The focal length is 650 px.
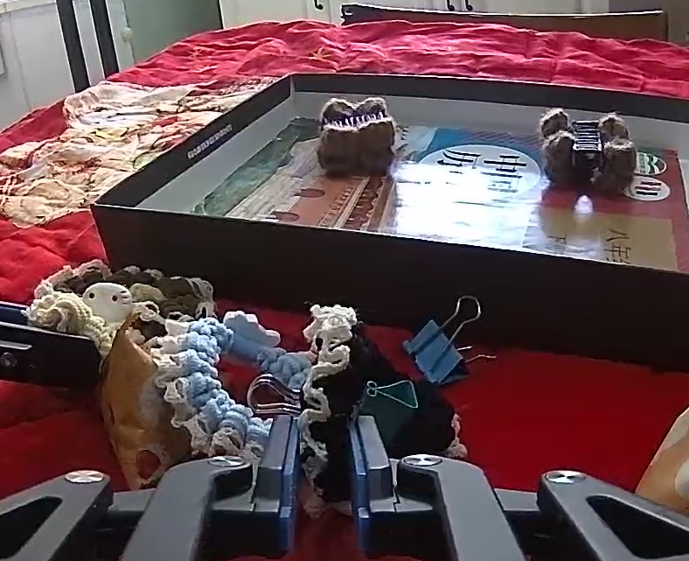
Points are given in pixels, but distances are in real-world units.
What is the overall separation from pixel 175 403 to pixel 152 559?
4.03 inches

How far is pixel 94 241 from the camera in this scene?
0.348 metres

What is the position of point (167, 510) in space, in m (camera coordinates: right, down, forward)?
(-0.022, 0.029, 0.076)

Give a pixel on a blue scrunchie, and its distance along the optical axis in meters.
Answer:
(207, 375), 0.173 meters

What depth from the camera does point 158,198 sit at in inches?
13.47

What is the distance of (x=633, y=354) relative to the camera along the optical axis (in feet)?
0.729

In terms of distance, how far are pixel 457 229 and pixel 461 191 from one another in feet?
0.140

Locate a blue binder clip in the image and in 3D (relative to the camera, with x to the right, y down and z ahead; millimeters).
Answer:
(439, 348), at (35, 25, 239)

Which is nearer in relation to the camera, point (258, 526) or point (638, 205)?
point (258, 526)

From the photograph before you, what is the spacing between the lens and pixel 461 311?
23.9cm

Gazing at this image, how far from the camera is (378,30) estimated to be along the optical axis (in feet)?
2.300

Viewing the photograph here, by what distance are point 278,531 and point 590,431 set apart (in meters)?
0.147

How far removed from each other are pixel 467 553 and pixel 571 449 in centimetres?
14.3

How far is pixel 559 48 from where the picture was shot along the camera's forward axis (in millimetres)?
611

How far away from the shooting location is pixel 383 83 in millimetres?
434

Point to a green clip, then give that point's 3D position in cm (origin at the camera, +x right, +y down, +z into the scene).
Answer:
[391, 396], at (1.1, 2.7, 15.1)

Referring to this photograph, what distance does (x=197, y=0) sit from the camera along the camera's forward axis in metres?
2.194

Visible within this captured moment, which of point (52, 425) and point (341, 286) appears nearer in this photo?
point (52, 425)

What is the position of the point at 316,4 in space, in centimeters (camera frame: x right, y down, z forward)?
(-8.7, -90.7, 201.5)
